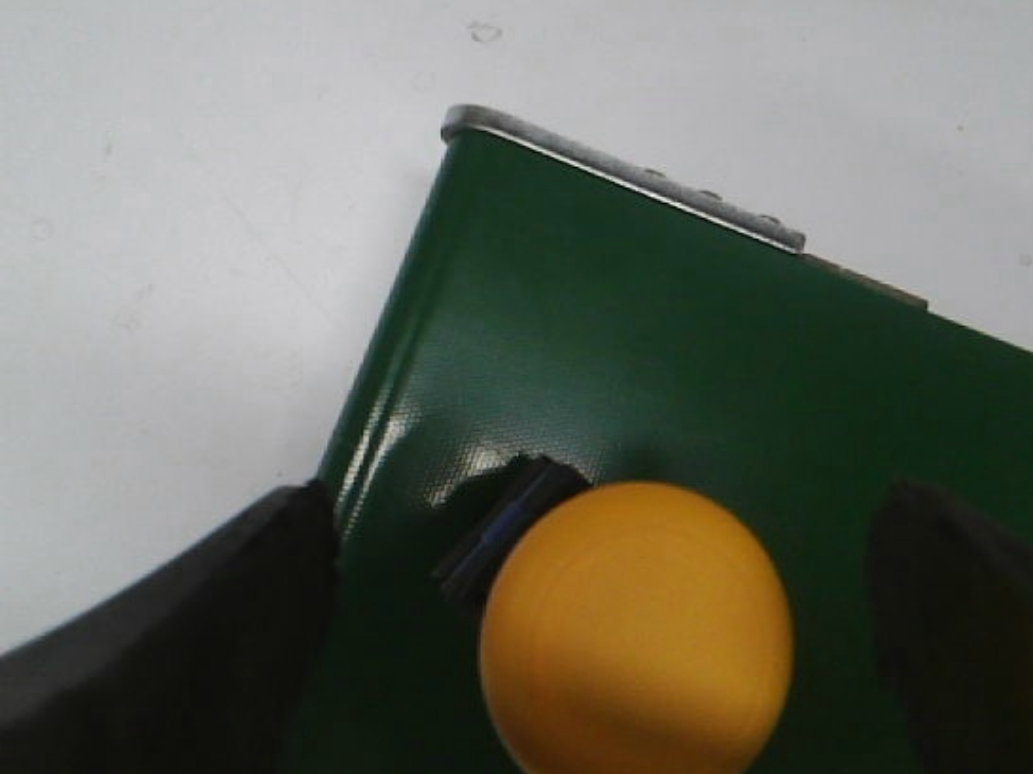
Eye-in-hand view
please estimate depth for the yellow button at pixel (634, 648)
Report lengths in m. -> The yellow button at pixel (634, 648) appears at a camera distance of 0.118 metres.
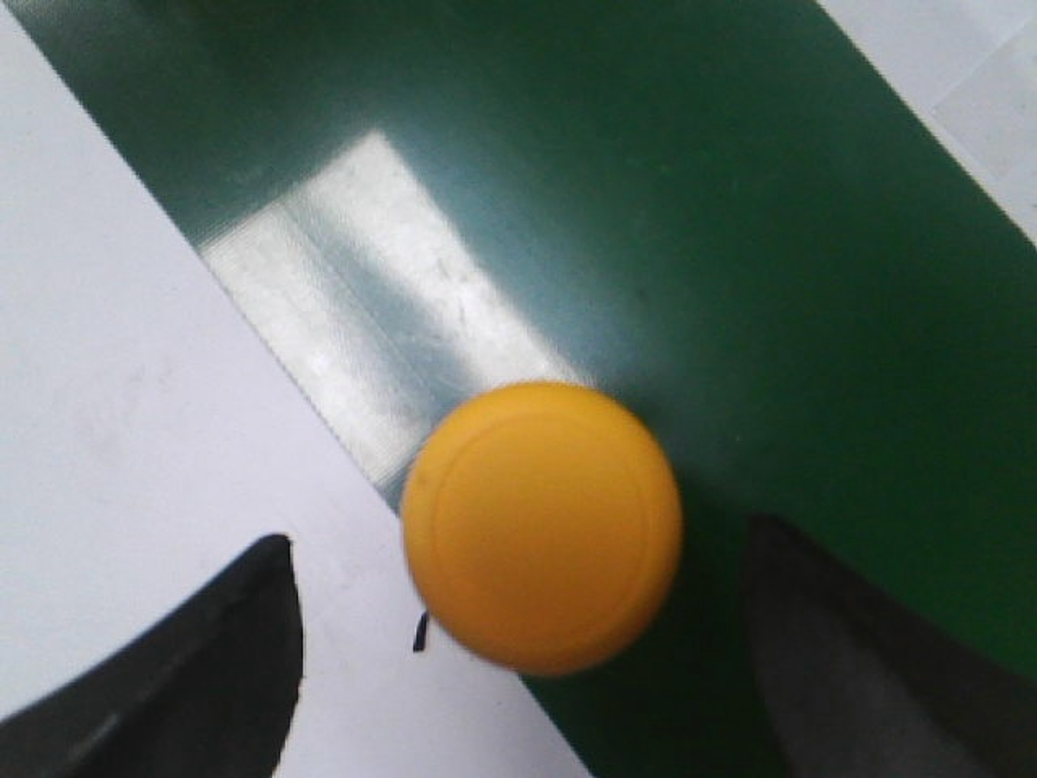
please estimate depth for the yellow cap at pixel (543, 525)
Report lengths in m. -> The yellow cap at pixel (543, 525) appears at a camera distance of 0.105 metres.
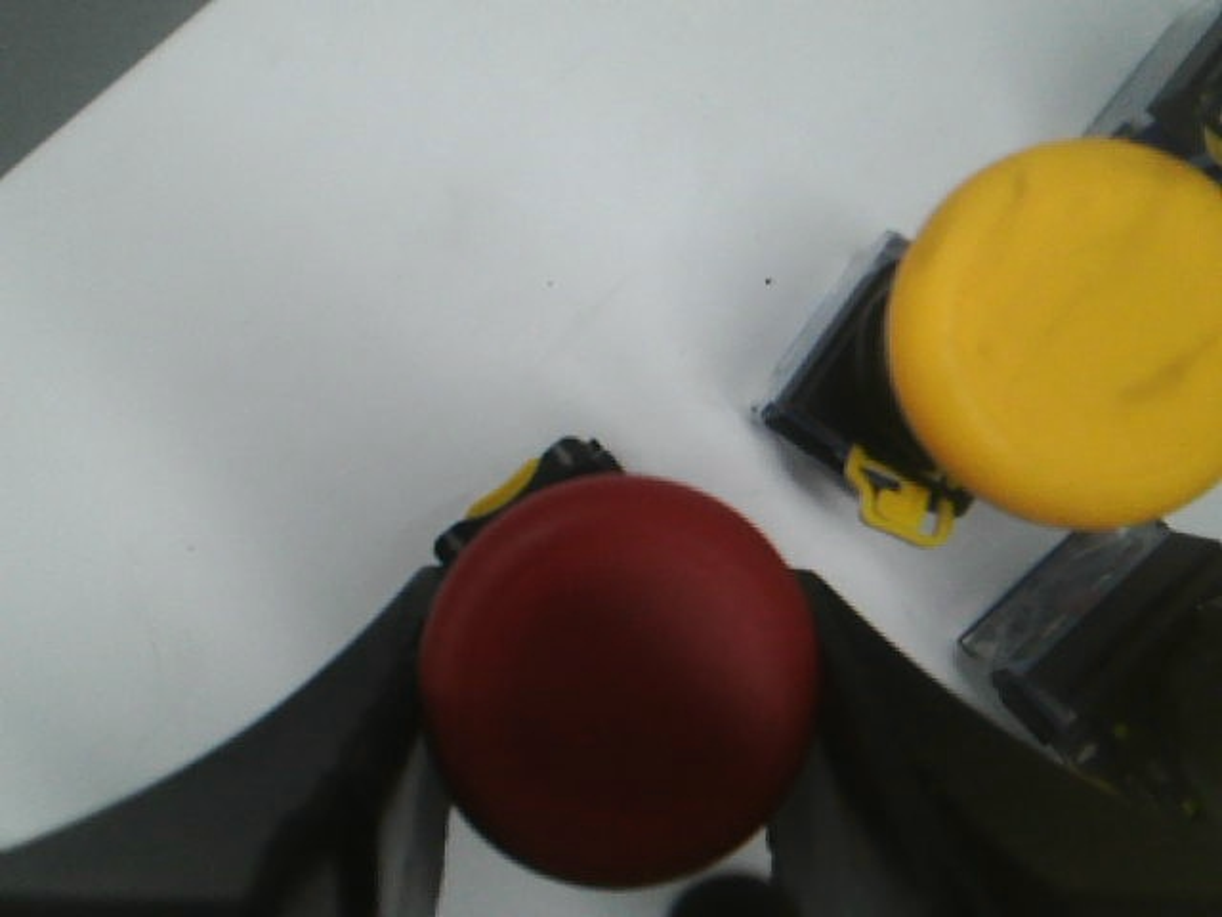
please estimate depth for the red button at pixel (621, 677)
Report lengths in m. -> The red button at pixel (621, 677) appears at a camera distance of 0.091 metres.
